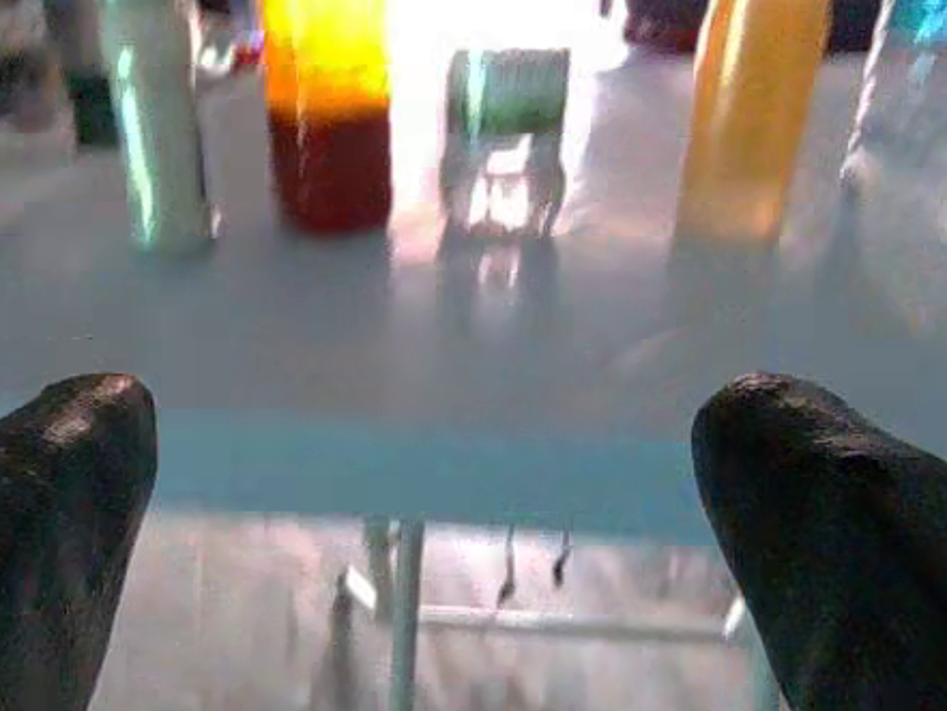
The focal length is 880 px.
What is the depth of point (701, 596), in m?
1.19
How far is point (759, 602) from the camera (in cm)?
8.7
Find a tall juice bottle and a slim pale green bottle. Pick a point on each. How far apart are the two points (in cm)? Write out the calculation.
Tall juice bottle: at (321, 41), depth ≈ 37.4 cm
Slim pale green bottle: at (149, 97), depth ≈ 37.6 cm
Offset in the image plane ≈ 7.8 cm
Depth offset = 37.6 - 37.4 = 0.2 cm
Distance = sqrt(offset in the image plane^2 + depth offset^2) = sqrt(7.8^2 + 0.2^2) = 7.8 cm
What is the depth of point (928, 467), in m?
0.07
